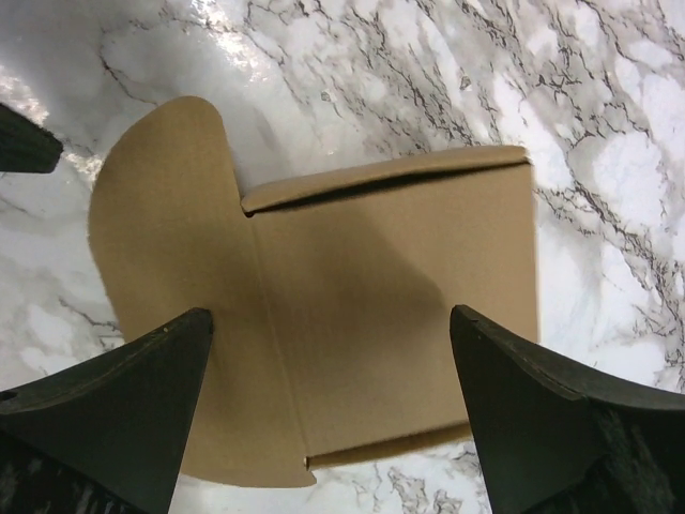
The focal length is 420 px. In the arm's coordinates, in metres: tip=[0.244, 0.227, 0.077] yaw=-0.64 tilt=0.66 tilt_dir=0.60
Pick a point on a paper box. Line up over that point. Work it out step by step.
Paper box: at (395, 289)
Spot straight below the gripper: (325, 310)
Error right in the image ≈ 0.026 m
Error up in the image ≈ 0.007 m
Image right, in the arm's axes = (cos(yaw), sin(yaw)) = (cos(-0.64), sin(-0.64)) = (0.802, -0.597)
Image up, in the arm's axes = (-sin(yaw), cos(yaw)) = (0.597, 0.802)
Move = error right × image right + error up × image up = 0.026 × (0.802, -0.597) + 0.007 × (0.597, 0.802) = (0.025, -0.010) m
Target = tip + move = (0.244, 0.227) + (0.025, -0.010) = (0.269, 0.217) m
Length of the move = √(0.025² + (-0.010)²) = 0.027 m
Lined up before the move (within 0.02 m)? 0.027 ≥ 0.02, so no
